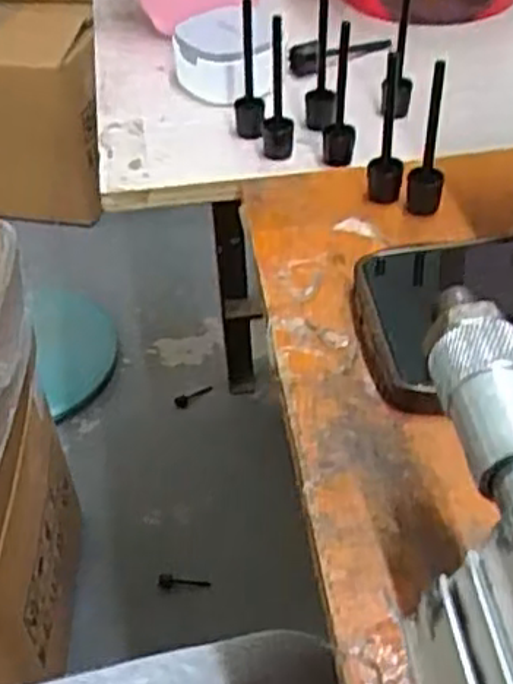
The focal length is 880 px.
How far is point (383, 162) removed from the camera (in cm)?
38.4

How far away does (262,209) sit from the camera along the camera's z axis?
1.287 ft

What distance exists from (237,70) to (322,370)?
19.9 cm

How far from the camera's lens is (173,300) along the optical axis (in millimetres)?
1434

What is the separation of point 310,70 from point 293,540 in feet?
2.40

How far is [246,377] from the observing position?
1262 mm

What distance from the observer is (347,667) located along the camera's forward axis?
23.2 cm

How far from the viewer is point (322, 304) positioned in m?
0.34

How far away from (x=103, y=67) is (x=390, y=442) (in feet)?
1.03

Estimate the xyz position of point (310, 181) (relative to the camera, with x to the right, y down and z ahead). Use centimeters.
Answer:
(2.4, -7.2, 40.7)

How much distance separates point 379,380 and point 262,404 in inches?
37.40

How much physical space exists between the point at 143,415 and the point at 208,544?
0.24 m

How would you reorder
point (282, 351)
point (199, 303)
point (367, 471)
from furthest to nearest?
1. point (199, 303)
2. point (282, 351)
3. point (367, 471)

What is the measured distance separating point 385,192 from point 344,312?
0.07 metres

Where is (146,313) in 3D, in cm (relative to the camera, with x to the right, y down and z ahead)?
(-18.3, -4.7, 147.3)

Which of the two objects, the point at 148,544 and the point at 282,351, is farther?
the point at 148,544

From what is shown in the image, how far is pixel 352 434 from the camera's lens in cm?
29.5

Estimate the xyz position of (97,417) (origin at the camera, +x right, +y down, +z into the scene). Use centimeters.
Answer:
(-23.1, 10.9, 126.6)

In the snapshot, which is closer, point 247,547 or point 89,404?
point 247,547

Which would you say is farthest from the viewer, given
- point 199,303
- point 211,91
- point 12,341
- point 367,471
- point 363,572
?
point 199,303

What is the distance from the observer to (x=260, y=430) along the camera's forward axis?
121.6 cm

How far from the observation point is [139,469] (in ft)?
3.95

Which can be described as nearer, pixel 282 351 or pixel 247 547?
pixel 282 351
